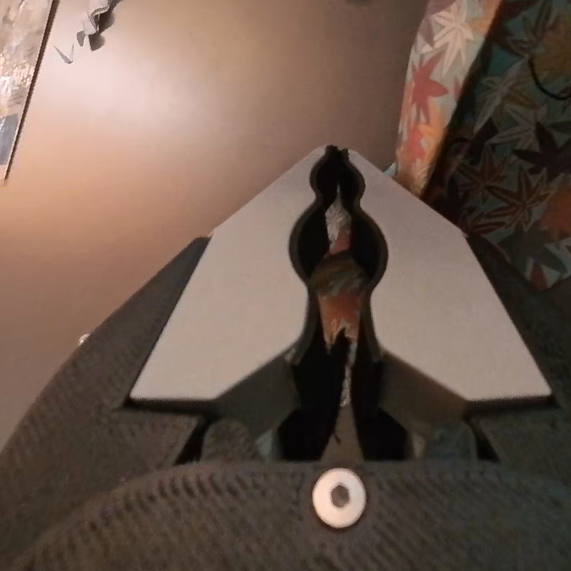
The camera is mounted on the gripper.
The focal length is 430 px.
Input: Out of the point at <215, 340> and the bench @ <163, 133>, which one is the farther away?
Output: the bench @ <163, 133>
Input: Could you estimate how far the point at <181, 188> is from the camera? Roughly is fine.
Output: 23 cm
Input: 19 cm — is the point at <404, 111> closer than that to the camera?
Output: yes
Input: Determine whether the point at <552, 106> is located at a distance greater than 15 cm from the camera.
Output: no
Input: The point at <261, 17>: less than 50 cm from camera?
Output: yes
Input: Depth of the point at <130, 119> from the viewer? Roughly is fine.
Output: 27 cm
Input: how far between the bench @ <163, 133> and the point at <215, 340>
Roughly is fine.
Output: 20 cm
